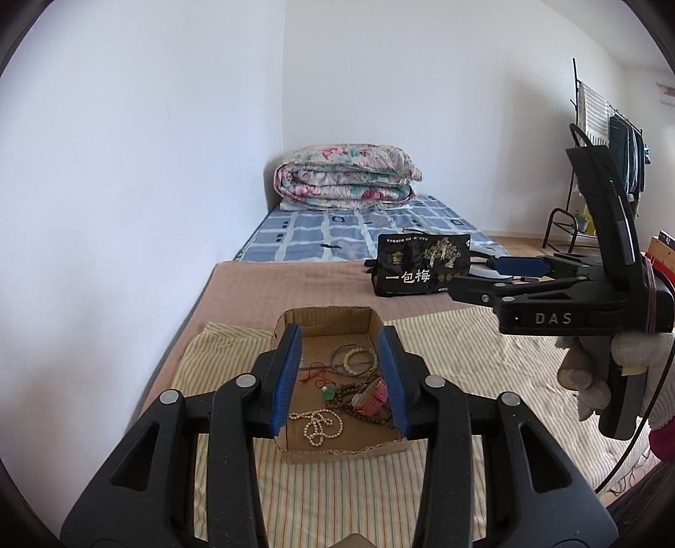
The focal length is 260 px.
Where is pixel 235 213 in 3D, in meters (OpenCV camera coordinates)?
(-0.355, -0.180, 0.833)

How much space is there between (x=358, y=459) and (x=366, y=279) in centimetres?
45.5

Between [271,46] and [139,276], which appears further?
[271,46]

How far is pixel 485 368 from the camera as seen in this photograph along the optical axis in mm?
382

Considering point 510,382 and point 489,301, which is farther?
point 510,382

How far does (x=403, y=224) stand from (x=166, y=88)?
1000 millimetres

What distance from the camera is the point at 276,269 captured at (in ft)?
2.296

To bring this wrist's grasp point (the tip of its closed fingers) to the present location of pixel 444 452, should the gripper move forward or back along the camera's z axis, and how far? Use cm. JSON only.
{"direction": "back", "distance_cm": 8.4}

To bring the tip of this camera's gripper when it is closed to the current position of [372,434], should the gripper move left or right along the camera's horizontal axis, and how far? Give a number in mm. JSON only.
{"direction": "right", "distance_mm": 46}

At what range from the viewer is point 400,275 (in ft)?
1.889

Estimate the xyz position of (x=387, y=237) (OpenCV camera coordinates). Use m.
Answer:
(0.105, -0.060, 0.553)

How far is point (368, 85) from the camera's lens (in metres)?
1.404

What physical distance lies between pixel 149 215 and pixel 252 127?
73.4cm

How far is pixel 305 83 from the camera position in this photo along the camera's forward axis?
1381mm

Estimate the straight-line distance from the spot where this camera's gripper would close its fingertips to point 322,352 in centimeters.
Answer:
31.9

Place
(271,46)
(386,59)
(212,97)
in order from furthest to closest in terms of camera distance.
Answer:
(386,59) > (271,46) > (212,97)

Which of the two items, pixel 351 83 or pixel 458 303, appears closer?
pixel 458 303

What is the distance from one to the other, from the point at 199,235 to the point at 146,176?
24.3 cm

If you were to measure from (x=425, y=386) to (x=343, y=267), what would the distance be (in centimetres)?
64.3

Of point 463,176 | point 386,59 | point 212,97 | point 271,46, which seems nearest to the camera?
point 212,97

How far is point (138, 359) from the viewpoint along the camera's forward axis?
0.326 meters

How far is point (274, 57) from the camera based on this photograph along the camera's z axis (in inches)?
43.41

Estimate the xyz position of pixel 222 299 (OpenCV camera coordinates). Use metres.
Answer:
(-0.271, 0.079, 0.564)

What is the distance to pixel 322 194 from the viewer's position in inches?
48.75

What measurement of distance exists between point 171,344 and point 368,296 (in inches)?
17.66

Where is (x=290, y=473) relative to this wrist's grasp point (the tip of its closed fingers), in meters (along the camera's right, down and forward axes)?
(-0.059, 0.221, 0.111)

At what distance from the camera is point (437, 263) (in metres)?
0.579
